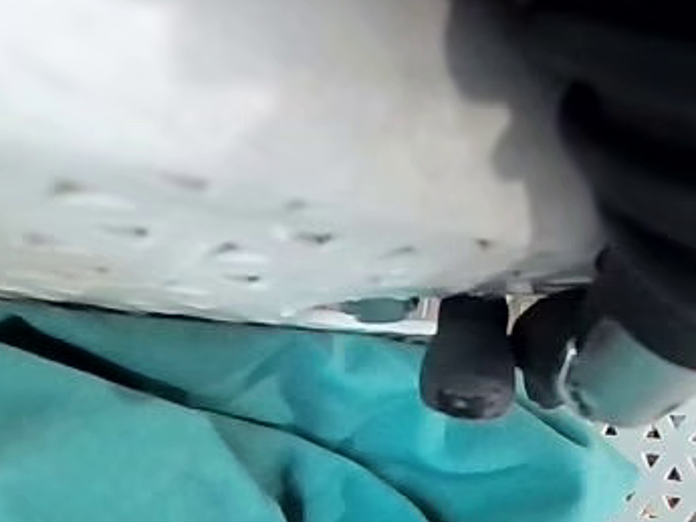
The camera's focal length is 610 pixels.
Is the spot at x=35, y=311 out past 13 inches from the camera?
no
Does the gap between the lens and the spot at x=662, y=434 exceed 20 inches?
no
Under 9 inches from the camera, the spot at x=551, y=357?
yes
What's the depth to the spot at x=503, y=162 (inches)? Answer in a sentence.
From where the picture was taken, the spot at x=503, y=162 is about 2.6 inches away.
is the camera less than 10 inches away from the spot at x=75, y=462
yes
Depth estimate for the spot at x=396, y=476, please. Answer in inches. Answer in a sentence.
The estimated depth of the spot at x=396, y=476 from the camera is 6.1 inches.
I want to know how far the spot at x=680, y=504 is from the camera. Answer in inches. Answer in a sentence.
The spot at x=680, y=504 appears at a camera distance of 7.2 inches.
